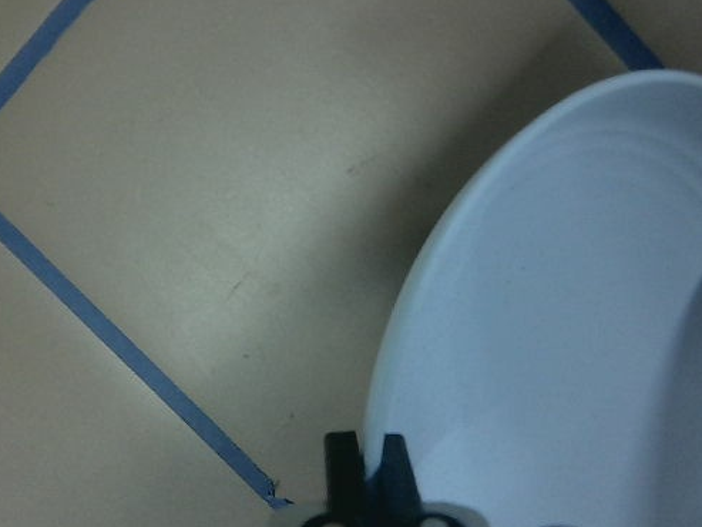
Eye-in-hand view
How far does the spot at pixel column 19, row 242 lie from the point of view of this shot (inches)? About 10.7 in.
distance from camera to the spot at pixel column 247, row 265 (inches)? About 10.6 in.
Could you estimate how far the spot at pixel column 164, row 228 is from the camera (inches)? About 10.5 in.
Can you measure the spot at pixel column 561, row 500 to the spot at pixel column 342, row 412 (inches)? About 3.6 in.
